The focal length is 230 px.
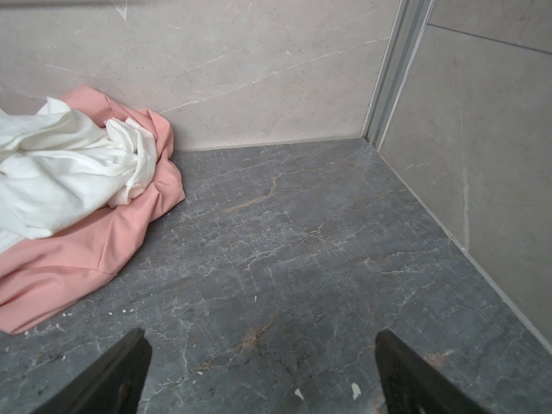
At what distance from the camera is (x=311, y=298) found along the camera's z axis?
0.251 meters

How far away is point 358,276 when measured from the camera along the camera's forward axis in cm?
27.1

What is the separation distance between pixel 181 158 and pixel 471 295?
0.455 meters

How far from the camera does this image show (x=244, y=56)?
39.5cm

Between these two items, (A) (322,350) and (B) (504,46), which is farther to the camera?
(B) (504,46)

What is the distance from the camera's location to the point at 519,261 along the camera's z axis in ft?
0.976

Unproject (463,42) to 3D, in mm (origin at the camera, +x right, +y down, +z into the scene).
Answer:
(256, -212, 336)

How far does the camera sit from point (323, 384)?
0.654 ft

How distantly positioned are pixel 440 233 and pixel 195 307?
12.51 inches

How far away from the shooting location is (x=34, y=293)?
0.693 feet

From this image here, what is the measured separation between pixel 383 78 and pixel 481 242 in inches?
12.19

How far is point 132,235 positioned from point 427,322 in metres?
0.325

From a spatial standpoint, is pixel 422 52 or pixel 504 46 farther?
pixel 422 52

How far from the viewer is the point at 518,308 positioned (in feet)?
0.995

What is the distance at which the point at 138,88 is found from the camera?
1.286ft

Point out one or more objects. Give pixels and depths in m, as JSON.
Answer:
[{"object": "white garment", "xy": [35, 171], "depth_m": 0.220}, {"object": "salmon-pink garment", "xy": [88, 257], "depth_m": 0.228}]

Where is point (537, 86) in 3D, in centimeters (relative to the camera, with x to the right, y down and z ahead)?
(27.6, -12.0, 26.5)

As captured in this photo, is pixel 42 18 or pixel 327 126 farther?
pixel 327 126
